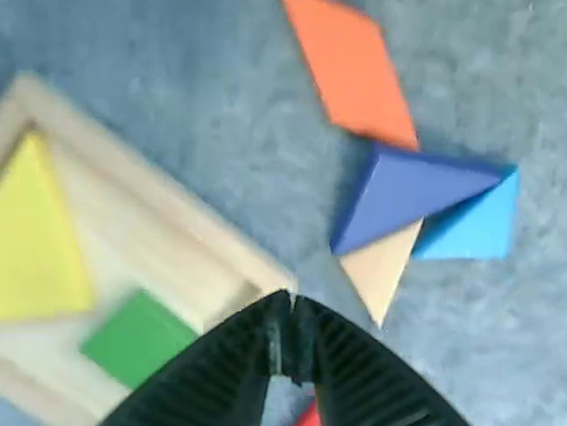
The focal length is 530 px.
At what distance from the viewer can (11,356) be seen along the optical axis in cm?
22.8

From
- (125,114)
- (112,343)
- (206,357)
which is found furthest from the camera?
(112,343)

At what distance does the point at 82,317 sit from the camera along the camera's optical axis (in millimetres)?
221

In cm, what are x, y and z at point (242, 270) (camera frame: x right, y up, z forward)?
(-1.5, -2.2, 20.2)

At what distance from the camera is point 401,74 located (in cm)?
17.9

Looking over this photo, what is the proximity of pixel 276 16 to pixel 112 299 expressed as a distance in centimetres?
12.5

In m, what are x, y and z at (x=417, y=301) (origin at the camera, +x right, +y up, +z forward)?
(0.053, -0.035, 0.206)

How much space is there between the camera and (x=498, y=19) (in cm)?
17.1

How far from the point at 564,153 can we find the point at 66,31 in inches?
7.04

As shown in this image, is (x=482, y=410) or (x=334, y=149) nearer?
(x=334, y=149)

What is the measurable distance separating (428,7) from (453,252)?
0.281 feet

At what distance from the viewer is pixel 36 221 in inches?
7.93

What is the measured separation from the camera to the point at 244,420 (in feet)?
0.307

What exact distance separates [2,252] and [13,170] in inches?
1.30

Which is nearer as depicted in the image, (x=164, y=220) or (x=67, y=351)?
(x=164, y=220)

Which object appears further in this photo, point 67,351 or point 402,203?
point 67,351

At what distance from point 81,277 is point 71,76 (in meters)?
0.074

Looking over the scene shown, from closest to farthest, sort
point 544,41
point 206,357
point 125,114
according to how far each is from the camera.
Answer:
point 206,357
point 544,41
point 125,114

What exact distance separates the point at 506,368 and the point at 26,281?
193 millimetres

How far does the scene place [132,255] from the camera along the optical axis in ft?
0.688

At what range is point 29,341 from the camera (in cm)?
22.6

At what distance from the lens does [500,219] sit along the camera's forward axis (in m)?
0.182

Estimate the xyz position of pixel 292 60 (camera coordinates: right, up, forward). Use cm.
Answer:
(0.3, 5.3, 18.2)
